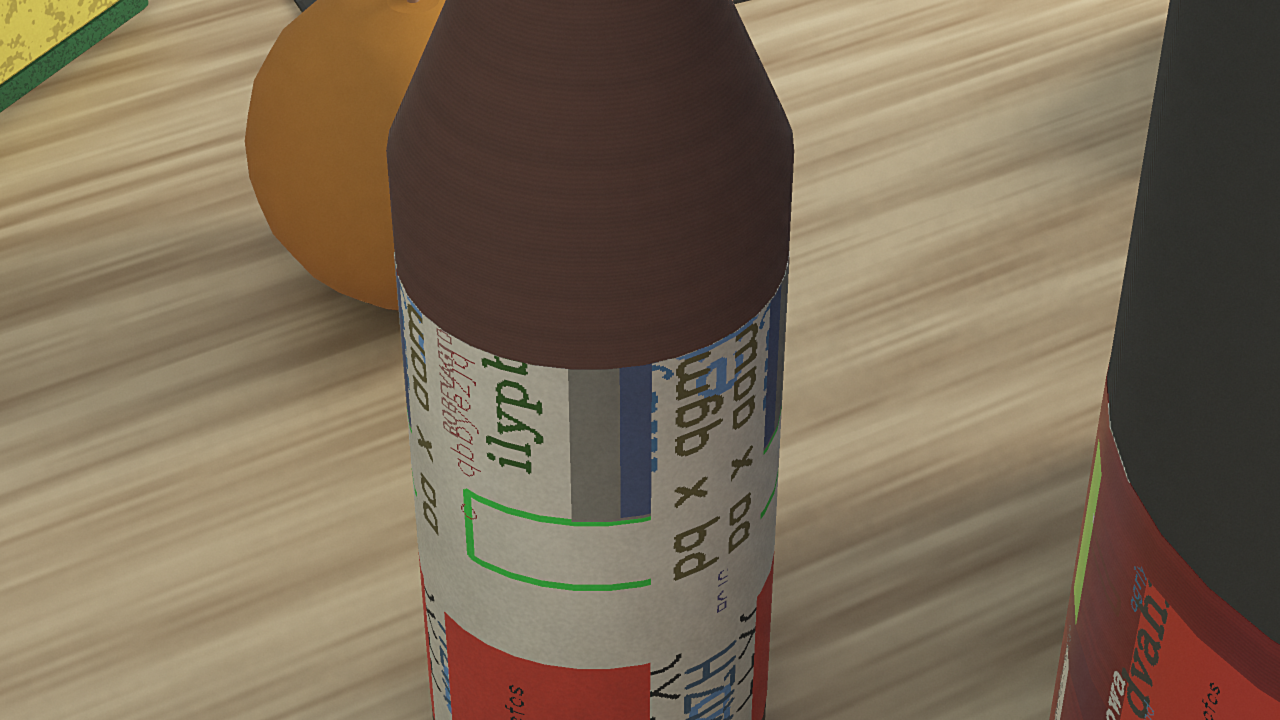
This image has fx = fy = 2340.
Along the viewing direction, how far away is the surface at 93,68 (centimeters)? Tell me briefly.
Close to 56.7 centimeters.
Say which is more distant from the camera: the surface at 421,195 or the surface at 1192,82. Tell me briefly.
It would be the surface at 421,195.
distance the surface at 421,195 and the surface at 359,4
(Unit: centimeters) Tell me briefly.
That's roughly 16.4 centimeters.
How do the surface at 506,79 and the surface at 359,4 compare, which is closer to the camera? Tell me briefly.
That would be the surface at 506,79.
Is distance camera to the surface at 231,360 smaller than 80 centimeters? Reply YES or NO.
YES
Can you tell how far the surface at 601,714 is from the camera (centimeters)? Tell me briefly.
Somewhere near 35.5 centimeters.
